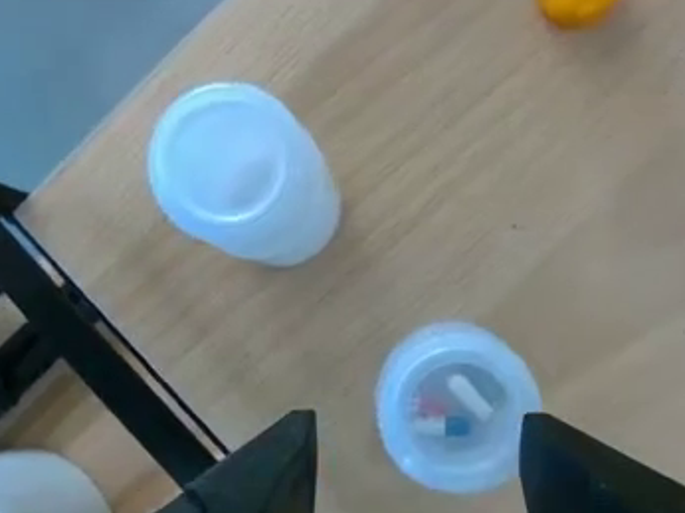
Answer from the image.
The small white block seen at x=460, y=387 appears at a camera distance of 12.3 centimeters.
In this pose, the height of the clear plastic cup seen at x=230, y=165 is 6.3 centimeters.
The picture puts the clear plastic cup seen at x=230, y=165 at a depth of 12.4 centimeters.
